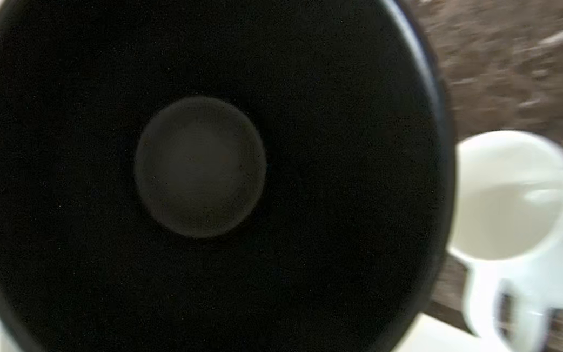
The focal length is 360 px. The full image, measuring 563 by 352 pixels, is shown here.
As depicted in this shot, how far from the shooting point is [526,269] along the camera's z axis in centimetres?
23.9

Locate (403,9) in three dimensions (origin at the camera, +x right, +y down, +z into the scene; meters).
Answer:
(0.022, -0.030, 0.074)

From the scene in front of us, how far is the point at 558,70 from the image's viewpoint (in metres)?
0.34

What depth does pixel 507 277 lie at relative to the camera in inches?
9.84

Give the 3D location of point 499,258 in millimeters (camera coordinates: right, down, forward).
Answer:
(132, 47, 267)

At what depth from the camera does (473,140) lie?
0.912 feet

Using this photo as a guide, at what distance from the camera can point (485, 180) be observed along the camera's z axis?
11.94 inches

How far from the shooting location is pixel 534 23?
37.2 cm

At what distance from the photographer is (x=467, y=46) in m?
0.41

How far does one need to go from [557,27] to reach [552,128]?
8.8 centimetres

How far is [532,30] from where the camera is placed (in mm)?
371

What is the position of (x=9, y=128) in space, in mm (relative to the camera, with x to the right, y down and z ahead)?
(-55, -9, 64)

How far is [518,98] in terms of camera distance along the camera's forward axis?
1.179ft
